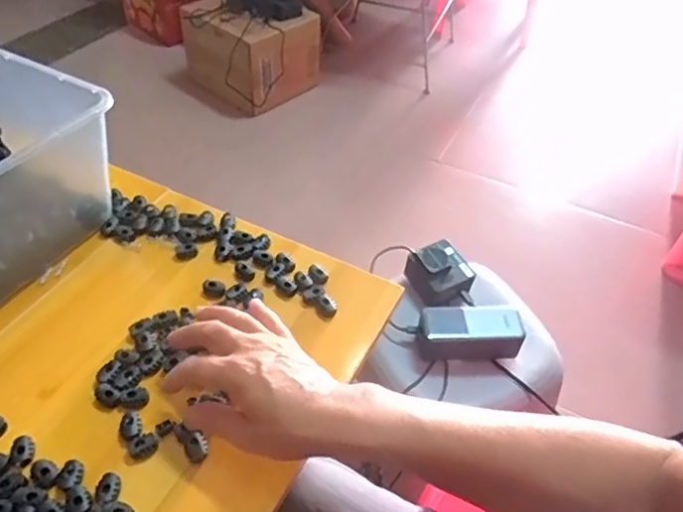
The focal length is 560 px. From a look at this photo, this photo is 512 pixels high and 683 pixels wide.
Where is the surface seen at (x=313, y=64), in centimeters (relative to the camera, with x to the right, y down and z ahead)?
(-8.3, -55.7, 163.0)

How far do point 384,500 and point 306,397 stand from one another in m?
0.159

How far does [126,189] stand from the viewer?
62.8 centimetres

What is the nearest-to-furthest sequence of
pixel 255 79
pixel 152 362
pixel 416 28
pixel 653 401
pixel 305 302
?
pixel 152 362 → pixel 305 302 → pixel 653 401 → pixel 255 79 → pixel 416 28

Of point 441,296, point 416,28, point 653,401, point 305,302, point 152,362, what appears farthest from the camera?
point 416,28

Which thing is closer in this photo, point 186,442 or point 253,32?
point 186,442

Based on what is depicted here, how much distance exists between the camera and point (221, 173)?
4.886ft

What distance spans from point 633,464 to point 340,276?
0.314 meters

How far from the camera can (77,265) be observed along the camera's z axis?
22.15 inches

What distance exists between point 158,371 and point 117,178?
265 mm

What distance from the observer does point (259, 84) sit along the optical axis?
1.545 meters

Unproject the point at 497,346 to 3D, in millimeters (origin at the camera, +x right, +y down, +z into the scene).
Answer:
(203, 118, 726)

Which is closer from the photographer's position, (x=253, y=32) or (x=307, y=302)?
(x=307, y=302)

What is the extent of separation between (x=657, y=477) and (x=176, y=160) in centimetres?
135.9

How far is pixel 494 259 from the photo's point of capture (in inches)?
55.53

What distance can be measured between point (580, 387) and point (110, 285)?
96.1cm

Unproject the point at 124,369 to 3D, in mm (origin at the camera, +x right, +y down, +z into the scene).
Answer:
(-185, 97, 477)

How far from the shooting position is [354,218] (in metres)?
1.502

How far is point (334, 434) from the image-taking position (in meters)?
0.383

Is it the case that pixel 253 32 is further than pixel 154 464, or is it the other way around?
pixel 253 32

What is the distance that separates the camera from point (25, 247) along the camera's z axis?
20.52 inches

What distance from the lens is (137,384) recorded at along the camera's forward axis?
0.468m

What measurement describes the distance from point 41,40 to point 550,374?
203.0 cm
